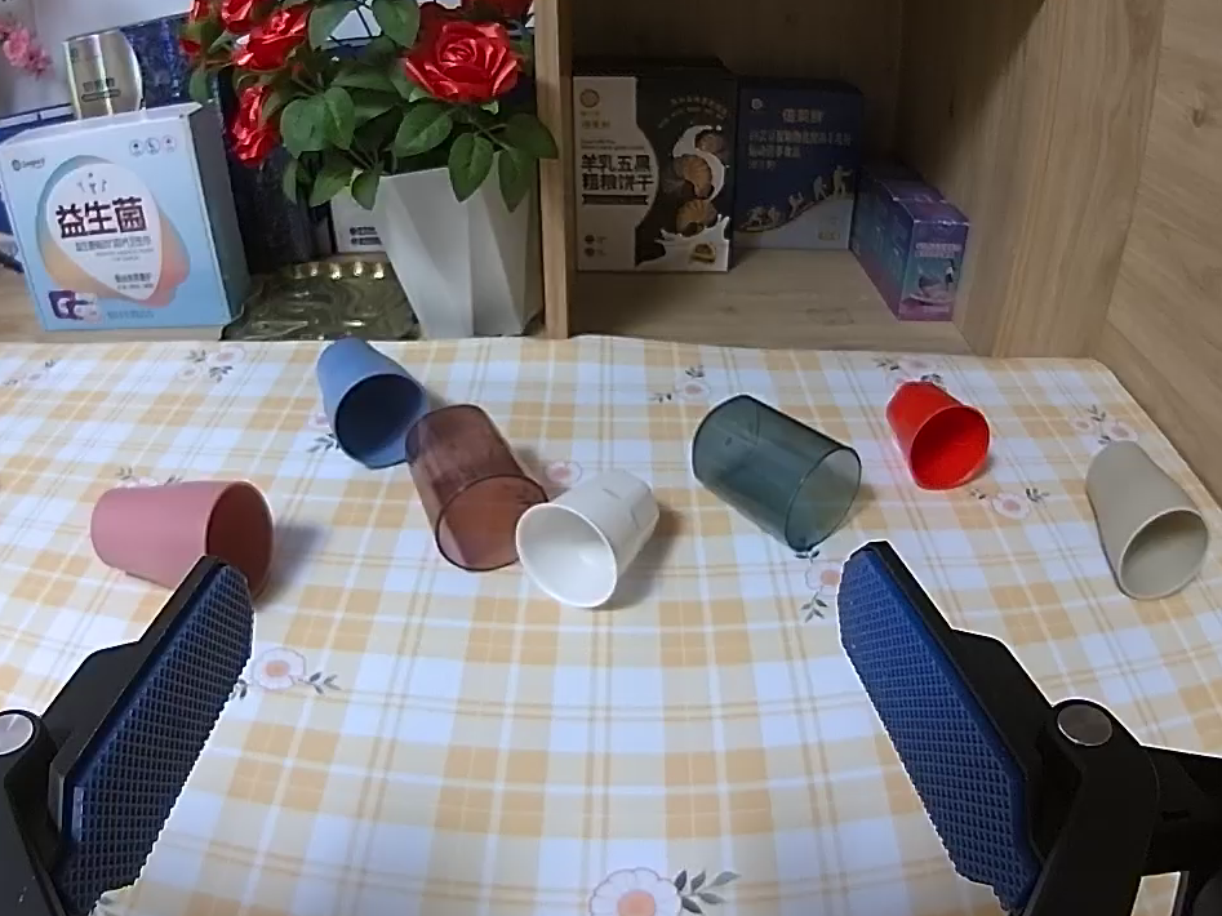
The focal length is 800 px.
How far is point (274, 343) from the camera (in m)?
0.721
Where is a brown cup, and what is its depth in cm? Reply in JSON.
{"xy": [475, 490], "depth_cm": 43.6}
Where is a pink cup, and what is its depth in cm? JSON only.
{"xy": [146, 532], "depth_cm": 41.8}
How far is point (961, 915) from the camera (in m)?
0.244
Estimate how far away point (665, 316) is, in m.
0.788
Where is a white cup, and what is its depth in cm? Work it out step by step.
Location: (576, 543)
Opposite edges: (544, 591), (621, 472)
Apparent span = √((621 - 544)² + (591 - 472)²) = 142 px
Real span ≈ 8.2 cm
Depth = focal length × real span / apparent span = 800 × 8.2 / 142 = 46.2 cm
